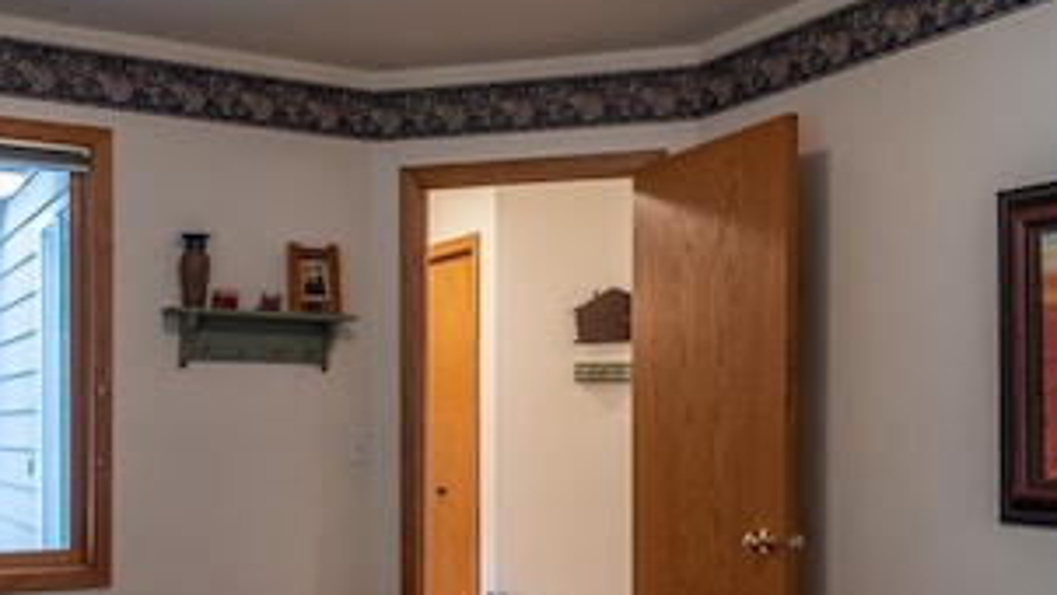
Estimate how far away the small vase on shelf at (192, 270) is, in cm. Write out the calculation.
Edges: (194, 231), (194, 308)
Actual size ≈ 23.8 cm
Size in the image = 308 - 231 = 77 px
Focal length ≈ 1190 px
Depth = focal length * actual size / size in the image = 1190 * 23.8 / 77 = 367.8 cm
